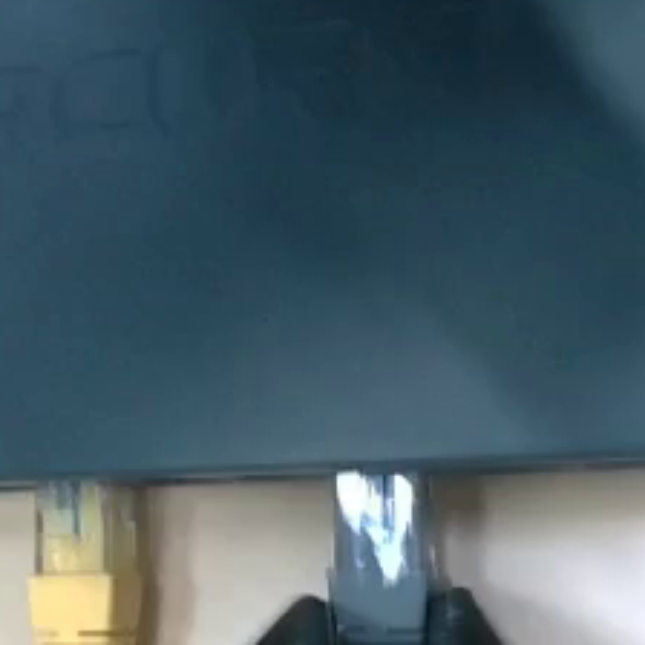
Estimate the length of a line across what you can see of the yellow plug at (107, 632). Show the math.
Actual size ≈ 1.7 cm
Edge pixels: (34, 635), (155, 631)
Apparent size = √((155 - 34)² + (635 - 631)²) = 121 px
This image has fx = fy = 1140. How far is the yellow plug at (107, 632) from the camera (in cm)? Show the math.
Depth = focal length × actual size / apparent size = 1140 × 1.7 / 121 = 16.0 cm
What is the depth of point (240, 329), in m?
0.141
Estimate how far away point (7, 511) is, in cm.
17.4
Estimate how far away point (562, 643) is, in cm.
14.8
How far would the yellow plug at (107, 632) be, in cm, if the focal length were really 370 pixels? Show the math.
Depth = focal length × actual size / apparent size = 370 × 1.7 / 121 = 5.2 cm
